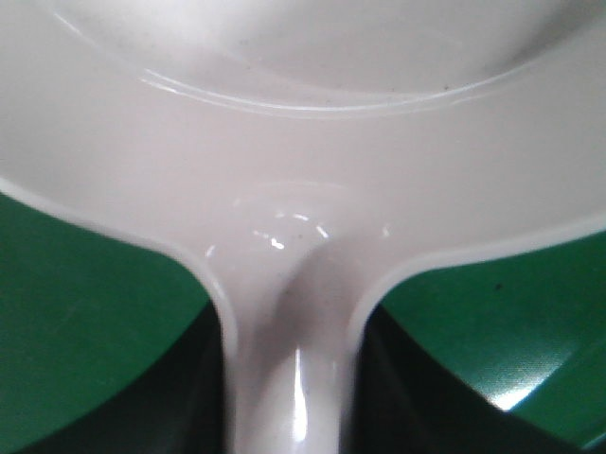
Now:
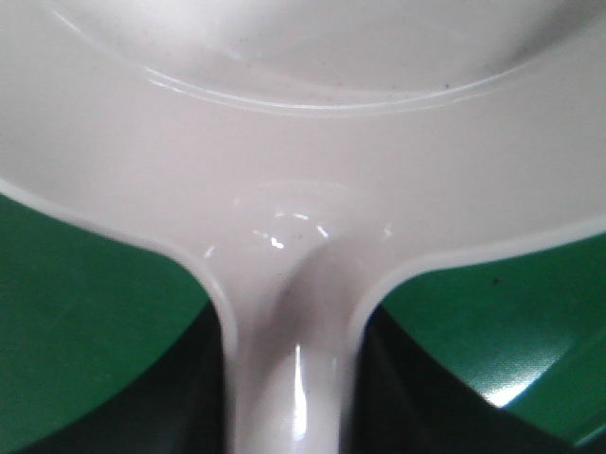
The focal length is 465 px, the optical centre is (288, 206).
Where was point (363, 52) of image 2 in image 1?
[366, 59]
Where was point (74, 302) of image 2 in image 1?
[78, 305]
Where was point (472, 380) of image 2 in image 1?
[475, 385]
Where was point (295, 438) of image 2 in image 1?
[296, 439]
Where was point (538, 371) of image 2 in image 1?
[541, 376]
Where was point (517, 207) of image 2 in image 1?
[520, 213]
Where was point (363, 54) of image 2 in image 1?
[366, 61]
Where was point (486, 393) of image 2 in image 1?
[489, 398]
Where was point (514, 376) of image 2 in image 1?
[517, 382]
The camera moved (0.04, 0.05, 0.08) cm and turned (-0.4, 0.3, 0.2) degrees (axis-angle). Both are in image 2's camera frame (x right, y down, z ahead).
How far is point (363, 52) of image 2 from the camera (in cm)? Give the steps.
Match in image 1: (366, 59)
Lens distortion: small
With the camera's turn undone = (366, 59) rotated by (0.4, -0.3, -0.2) degrees = (363, 55)
Parallax in y = 55 − 52 = 3 px, too small to triangulate
Depth ≈ 11.4 cm
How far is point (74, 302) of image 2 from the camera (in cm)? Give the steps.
Match in image 1: (78, 305)
Lens distortion: small
With the camera's turn undone = (78, 305) rotated by (0.4, -0.3, -0.2) degrees = (76, 303)
Parallax in x = 76 − 74 = 2 px, too small to triangulate
Depth ≈ 20.3 cm
